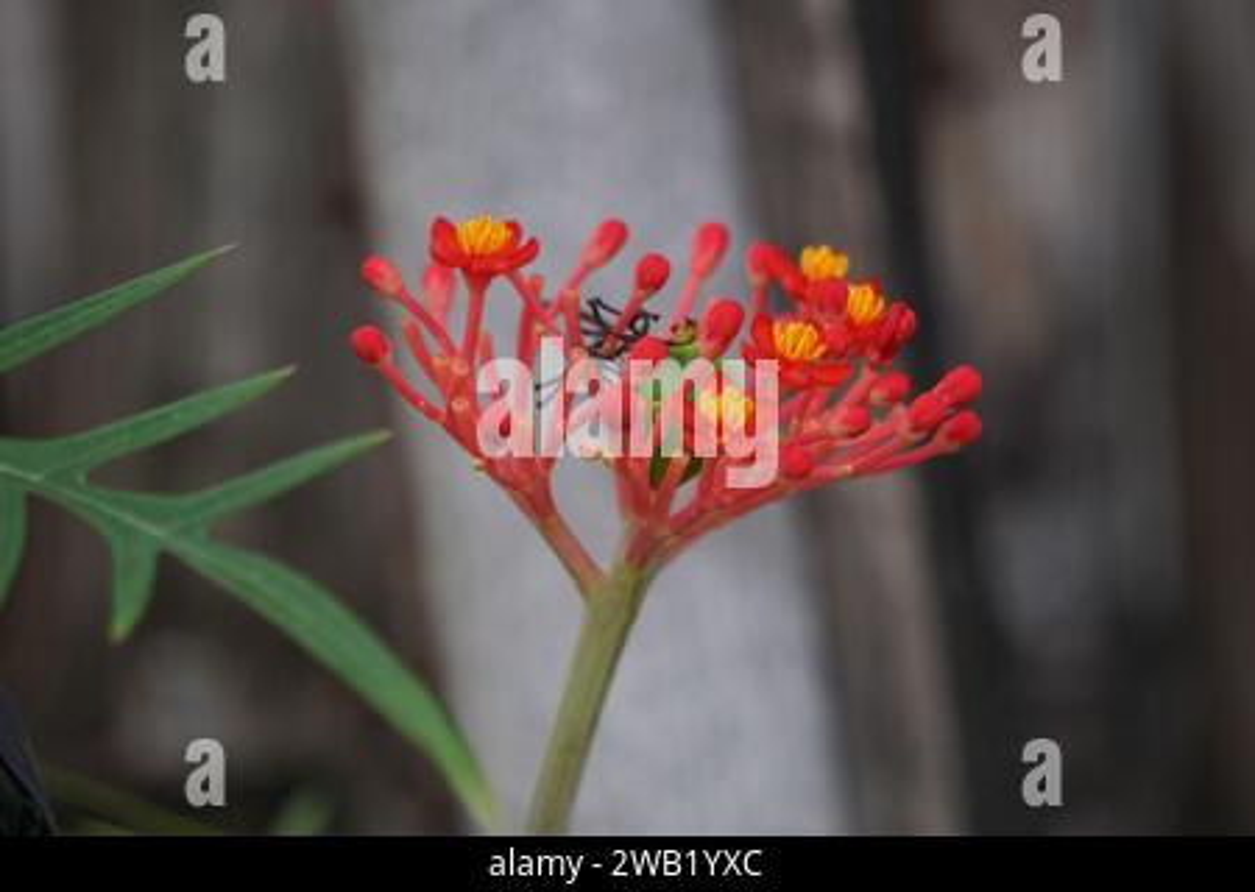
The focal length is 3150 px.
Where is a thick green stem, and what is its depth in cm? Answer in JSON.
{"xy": [587, 695], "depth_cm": 32.1}
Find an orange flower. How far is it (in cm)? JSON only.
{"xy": [481, 246], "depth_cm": 31.0}
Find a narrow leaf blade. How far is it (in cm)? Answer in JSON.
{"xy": [347, 659], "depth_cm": 34.3}
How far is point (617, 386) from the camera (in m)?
0.30
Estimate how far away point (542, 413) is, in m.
0.32
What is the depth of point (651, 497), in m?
0.31
